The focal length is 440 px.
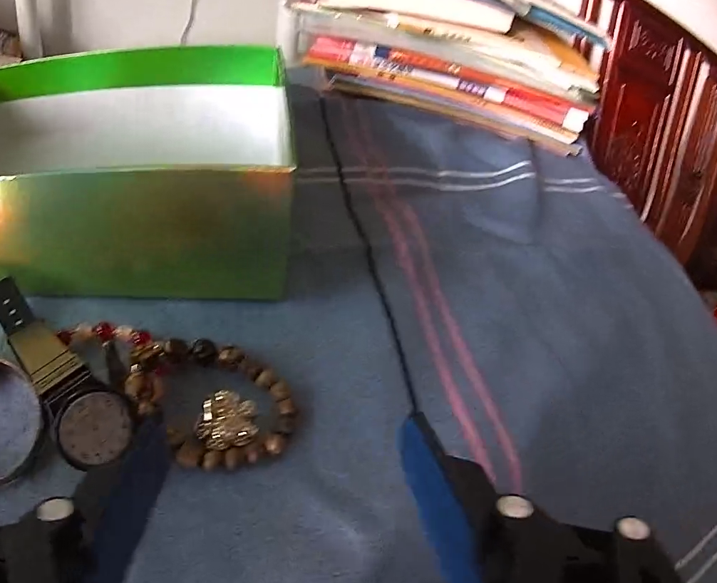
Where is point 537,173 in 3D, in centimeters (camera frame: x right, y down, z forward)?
(15.8, -10.1, 35.0)

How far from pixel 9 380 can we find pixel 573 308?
30.5 centimetres

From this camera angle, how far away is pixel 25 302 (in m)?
0.16

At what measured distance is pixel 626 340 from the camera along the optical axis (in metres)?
0.24

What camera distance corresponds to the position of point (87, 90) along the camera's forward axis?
275 millimetres

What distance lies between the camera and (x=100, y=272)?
0.570 ft

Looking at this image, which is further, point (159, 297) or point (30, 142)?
point (30, 142)

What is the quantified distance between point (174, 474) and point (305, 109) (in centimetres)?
32.4

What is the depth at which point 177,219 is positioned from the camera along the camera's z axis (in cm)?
16.3

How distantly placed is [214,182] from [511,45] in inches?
13.12

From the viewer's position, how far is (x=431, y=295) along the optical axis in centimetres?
23.1

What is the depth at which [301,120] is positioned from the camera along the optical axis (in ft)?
1.15

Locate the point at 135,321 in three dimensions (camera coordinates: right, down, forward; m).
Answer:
(-0.101, 0.013, 0.182)

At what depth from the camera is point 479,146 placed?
35.8cm

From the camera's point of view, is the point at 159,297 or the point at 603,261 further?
the point at 603,261

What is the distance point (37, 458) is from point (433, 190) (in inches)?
11.31

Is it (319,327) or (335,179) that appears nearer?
(319,327)
